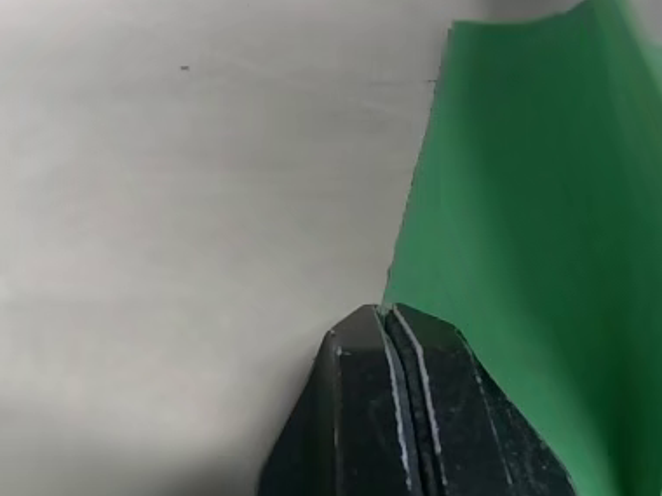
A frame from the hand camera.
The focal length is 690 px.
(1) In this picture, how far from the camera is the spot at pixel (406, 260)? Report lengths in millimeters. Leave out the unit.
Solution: 110
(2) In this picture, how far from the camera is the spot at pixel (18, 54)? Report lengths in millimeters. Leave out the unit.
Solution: 147
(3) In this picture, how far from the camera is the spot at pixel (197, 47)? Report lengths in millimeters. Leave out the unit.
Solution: 146
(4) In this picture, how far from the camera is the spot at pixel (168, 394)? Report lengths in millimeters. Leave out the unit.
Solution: 95
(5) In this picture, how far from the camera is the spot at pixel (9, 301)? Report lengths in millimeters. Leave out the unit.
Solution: 106
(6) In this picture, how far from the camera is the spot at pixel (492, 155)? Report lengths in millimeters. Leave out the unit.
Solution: 122
